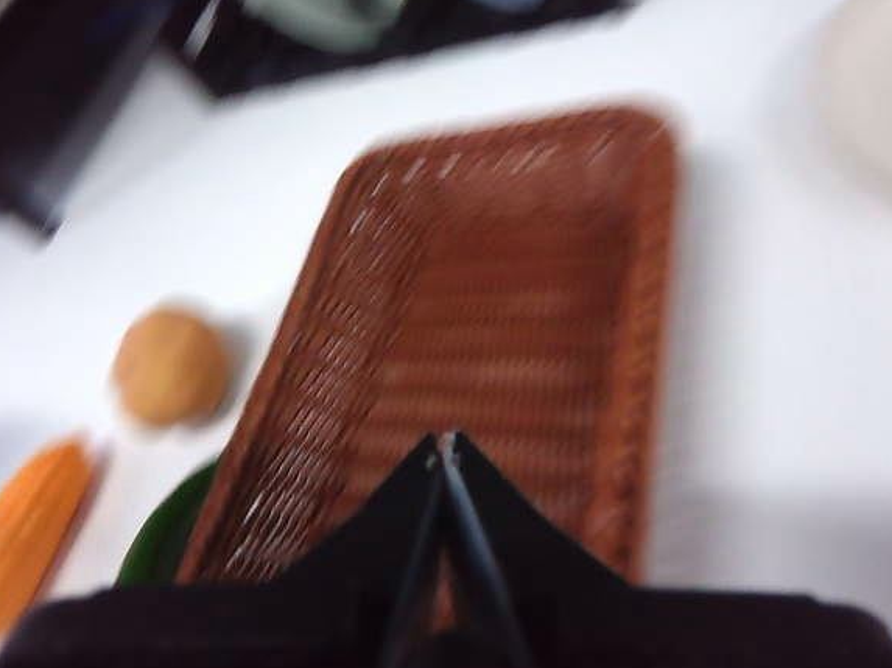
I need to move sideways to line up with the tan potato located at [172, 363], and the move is 15.9 centimetres left.
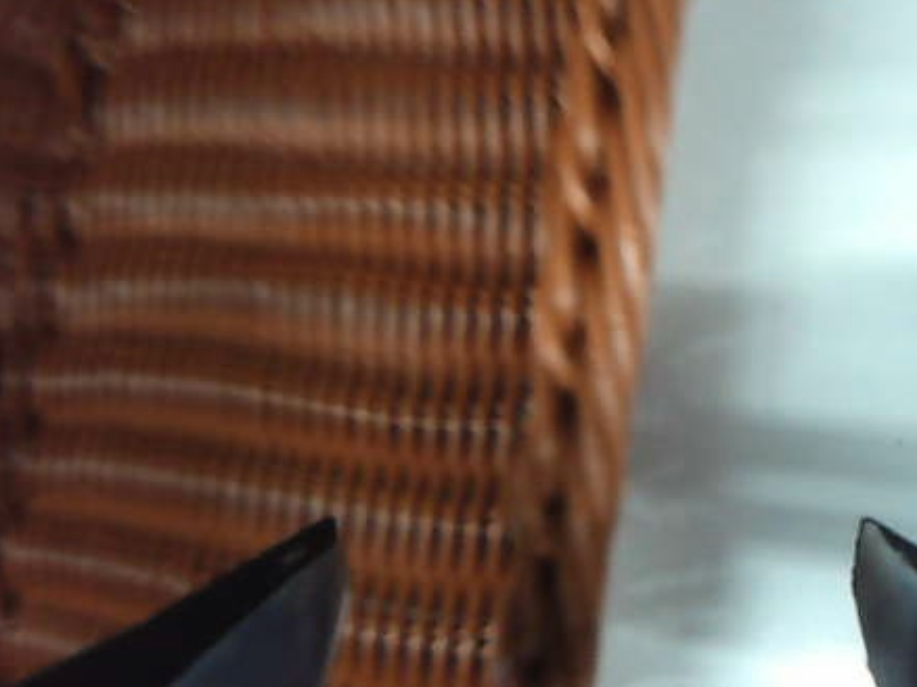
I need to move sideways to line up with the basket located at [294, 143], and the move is 7.0 centimetres left.
